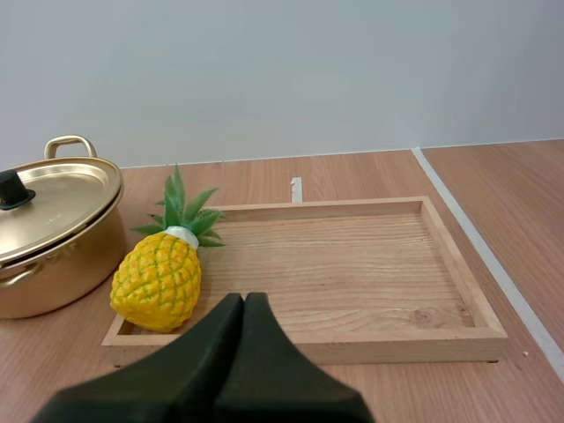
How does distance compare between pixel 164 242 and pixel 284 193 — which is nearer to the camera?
pixel 164 242

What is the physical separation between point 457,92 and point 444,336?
33.0cm

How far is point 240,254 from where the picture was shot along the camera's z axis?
31.1cm

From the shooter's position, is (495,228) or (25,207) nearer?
(25,207)

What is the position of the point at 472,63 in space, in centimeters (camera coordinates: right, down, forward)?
(22.2, -17.9, 39.7)

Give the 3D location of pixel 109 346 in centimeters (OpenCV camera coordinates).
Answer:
(-11.7, 8.8, 22.7)

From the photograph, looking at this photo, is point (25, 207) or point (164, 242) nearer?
point (164, 242)

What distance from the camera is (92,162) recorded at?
342 mm

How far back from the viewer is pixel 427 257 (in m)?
0.29

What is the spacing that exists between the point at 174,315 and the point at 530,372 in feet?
0.75

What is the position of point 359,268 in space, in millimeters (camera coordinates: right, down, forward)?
(63, 44, 285)

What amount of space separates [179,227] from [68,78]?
30.1 cm

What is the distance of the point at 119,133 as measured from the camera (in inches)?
18.21

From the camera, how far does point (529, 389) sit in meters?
0.20

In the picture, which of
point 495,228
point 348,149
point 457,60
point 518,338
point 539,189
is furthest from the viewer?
point 348,149

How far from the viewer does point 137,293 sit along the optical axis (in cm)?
21.4

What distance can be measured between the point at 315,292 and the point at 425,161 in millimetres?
264

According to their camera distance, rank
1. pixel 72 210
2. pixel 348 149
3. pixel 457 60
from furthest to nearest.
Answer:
pixel 348 149
pixel 457 60
pixel 72 210

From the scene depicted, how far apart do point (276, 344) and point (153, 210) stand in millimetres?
356

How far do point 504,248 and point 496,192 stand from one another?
9.5cm

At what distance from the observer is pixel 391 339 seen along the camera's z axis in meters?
0.21

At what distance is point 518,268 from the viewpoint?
0.918 feet

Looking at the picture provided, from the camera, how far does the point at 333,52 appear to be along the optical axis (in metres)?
0.39
